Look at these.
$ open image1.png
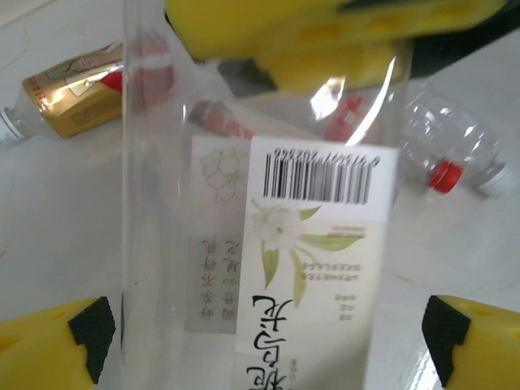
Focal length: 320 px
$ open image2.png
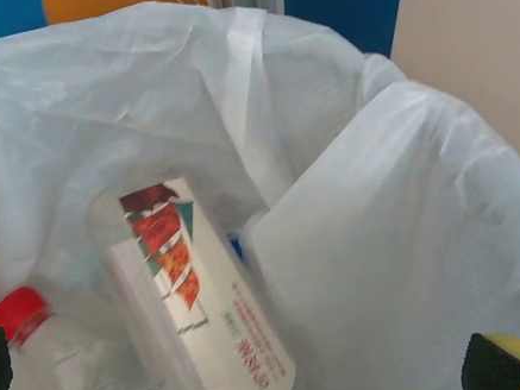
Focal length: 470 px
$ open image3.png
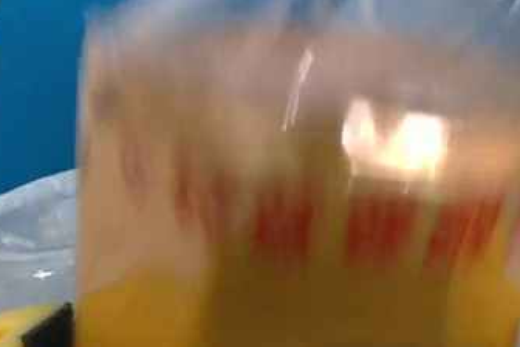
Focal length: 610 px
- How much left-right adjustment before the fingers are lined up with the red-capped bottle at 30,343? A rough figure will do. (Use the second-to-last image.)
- The side offset from the fingertips to the red-capped bottle at 30,343 works out to 4 inches left.
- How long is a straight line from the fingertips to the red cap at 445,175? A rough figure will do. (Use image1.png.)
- The red cap at 445,175 lies roughly 10 inches from the fingertips.
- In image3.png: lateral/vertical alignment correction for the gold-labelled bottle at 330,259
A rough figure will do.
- Lining the jaws up with the gold-labelled bottle at 330,259 requires a translation of 0 inches right and 1 inch up.
